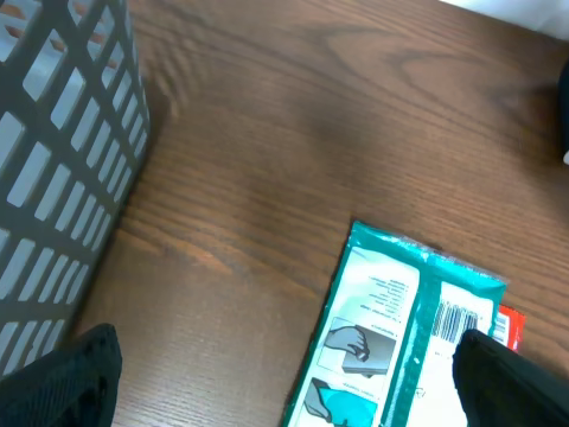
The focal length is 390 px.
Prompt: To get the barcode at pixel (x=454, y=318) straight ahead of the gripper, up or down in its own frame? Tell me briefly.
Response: It's down in the gripper's frame.

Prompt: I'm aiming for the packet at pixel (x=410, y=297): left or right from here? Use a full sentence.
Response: For alignment with the packet at pixel (x=410, y=297), the direction of travel is right.

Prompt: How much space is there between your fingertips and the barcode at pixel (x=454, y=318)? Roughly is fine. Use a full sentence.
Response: The distance separating the barcode at pixel (x=454, y=318) from the fingertips is 25 cm.

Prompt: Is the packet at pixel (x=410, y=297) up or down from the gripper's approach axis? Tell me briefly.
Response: Move down.

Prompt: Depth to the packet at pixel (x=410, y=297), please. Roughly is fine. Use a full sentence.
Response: The estimated depth of the packet at pixel (x=410, y=297) from the camera is 31 cm.

